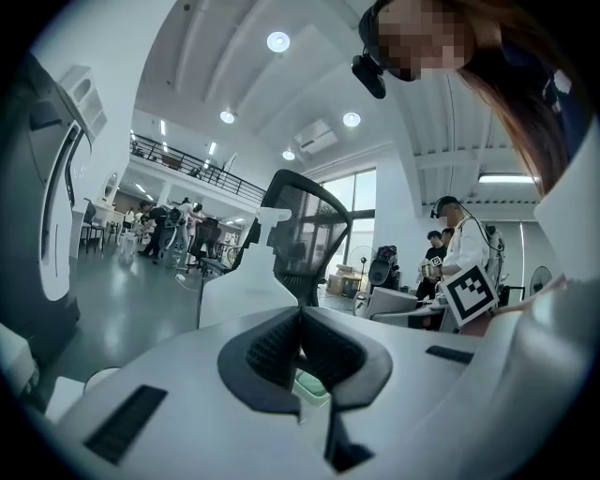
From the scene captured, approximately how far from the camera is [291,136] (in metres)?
5.673

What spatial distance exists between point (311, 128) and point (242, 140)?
3.414 metres

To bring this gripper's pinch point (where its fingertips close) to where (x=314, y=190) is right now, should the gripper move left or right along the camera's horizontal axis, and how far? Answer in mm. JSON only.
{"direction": "right", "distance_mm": 42}

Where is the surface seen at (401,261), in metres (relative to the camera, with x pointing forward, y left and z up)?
(3.435, -2.859, -0.639)

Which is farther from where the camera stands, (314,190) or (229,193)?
(229,193)

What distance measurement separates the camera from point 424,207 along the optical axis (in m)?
3.230

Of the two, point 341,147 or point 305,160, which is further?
point 305,160

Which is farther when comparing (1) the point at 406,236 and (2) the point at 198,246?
(1) the point at 406,236

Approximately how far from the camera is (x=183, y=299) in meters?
1.411

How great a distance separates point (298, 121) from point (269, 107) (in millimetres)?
1314

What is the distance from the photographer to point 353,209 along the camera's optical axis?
527.1cm

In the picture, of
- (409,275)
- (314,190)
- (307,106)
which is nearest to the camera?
(314,190)

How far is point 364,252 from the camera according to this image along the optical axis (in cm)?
438.6

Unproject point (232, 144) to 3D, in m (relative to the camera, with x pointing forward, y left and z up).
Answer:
(5.599, 3.145, 4.392)

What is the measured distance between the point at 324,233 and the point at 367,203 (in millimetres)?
5106

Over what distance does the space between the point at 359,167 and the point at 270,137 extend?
436.3 centimetres

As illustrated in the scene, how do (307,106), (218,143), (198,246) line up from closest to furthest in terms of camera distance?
1. (198,246)
2. (307,106)
3. (218,143)

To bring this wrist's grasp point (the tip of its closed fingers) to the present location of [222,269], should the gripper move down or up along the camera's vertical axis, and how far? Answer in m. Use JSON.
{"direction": "down", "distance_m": 0.046}

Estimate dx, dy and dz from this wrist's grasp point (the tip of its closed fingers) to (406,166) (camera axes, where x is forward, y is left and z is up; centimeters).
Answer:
(172.4, -172.8, 121.9)

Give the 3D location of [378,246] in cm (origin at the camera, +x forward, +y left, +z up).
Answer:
(401.1, -241.9, -24.1)

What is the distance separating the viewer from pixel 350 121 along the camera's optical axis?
3.757 meters

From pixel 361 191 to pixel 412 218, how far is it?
2.343 meters

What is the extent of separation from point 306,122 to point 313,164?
2.047m

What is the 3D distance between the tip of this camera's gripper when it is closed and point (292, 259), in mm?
444

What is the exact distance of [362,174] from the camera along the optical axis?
5346 mm

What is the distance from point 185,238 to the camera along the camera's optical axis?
2.516 m

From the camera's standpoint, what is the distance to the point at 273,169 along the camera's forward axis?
23.521 feet
